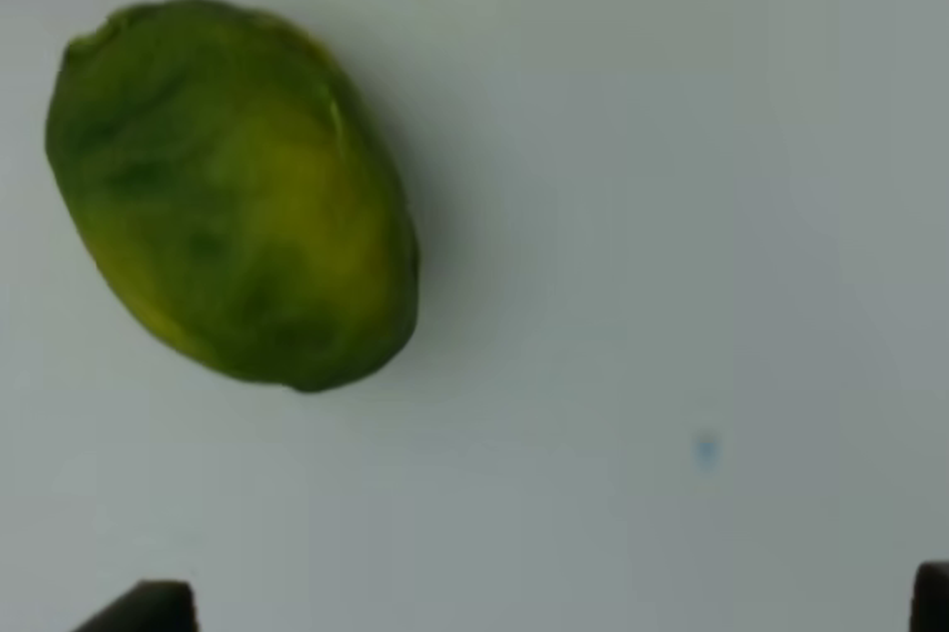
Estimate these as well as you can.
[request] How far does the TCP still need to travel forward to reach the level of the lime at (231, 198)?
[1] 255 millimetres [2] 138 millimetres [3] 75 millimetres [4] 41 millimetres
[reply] 3
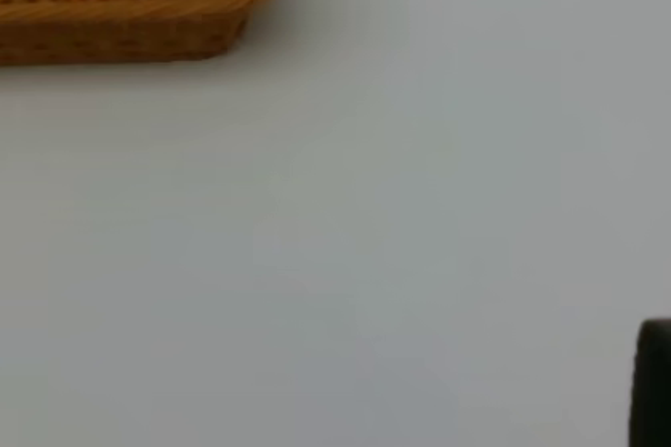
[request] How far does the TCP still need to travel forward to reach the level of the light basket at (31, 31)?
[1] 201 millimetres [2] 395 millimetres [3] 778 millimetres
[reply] 2
